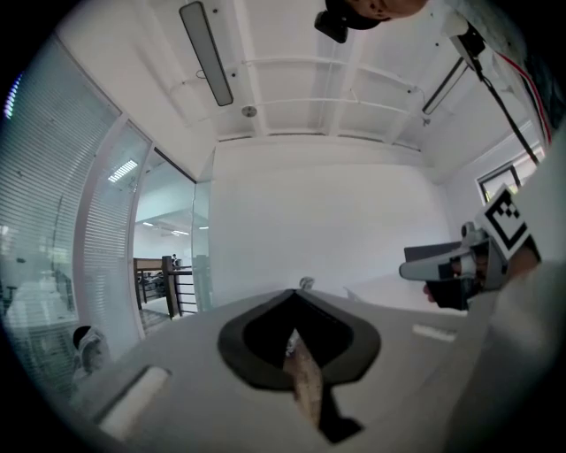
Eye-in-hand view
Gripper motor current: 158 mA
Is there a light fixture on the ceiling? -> Yes, there is a long light fixture on the ceiling.
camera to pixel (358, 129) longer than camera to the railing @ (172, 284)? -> Yes
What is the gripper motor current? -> 158 mA
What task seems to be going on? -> Someone seems to be using hand-held grippers to handle something at a white table.
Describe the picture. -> A fisheye view shows a dark gripper over a white table in a bright white room, with glass partitions and blinds on the left and another device with a black-and-white square marker on the right.
